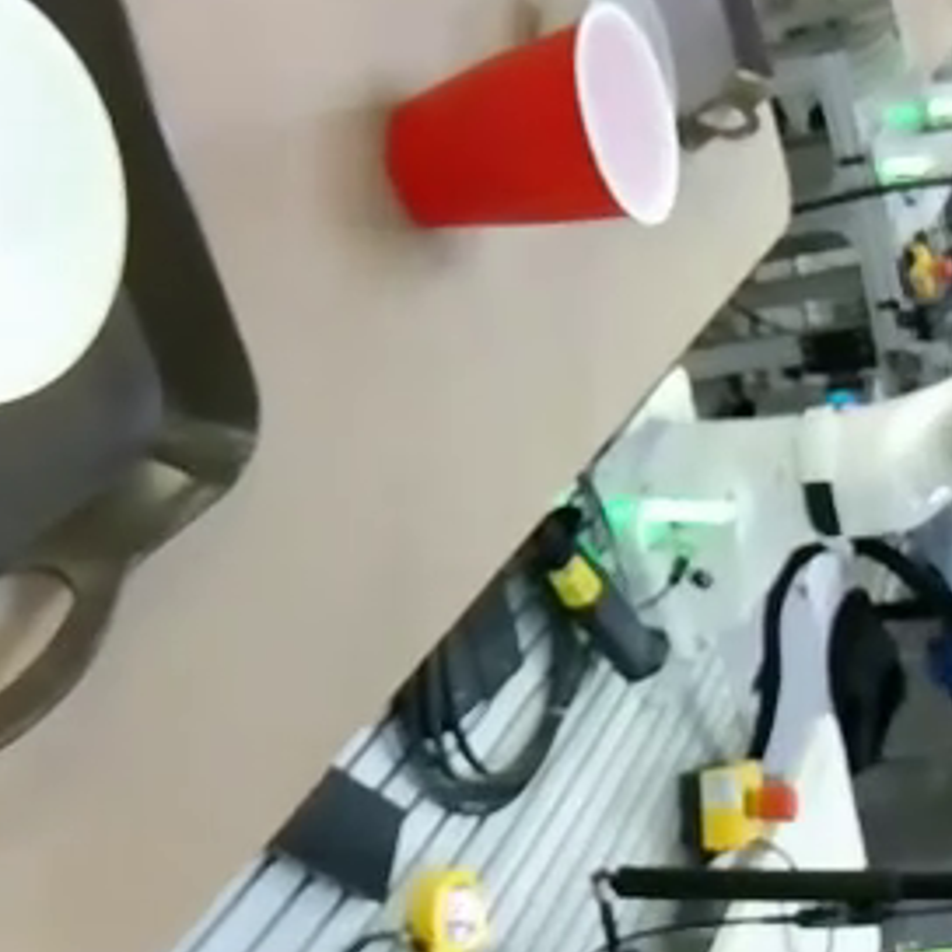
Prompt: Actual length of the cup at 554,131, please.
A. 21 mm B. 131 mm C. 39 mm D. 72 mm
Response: B

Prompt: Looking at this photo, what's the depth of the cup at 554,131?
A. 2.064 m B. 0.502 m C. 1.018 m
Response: B

